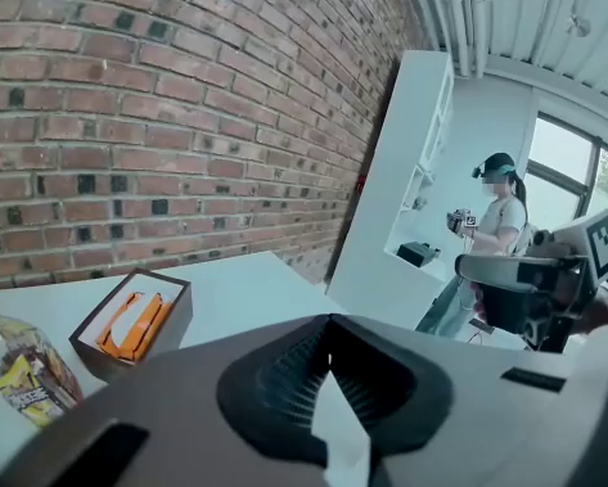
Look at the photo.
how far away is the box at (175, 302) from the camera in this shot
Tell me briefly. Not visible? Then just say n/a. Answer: 30.5 centimeters or so.
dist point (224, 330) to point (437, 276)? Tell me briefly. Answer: That's roughly 95.6 centimeters.
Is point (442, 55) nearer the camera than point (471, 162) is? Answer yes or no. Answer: yes
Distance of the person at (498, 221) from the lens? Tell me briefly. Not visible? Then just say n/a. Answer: Depth: 78.1 centimeters.
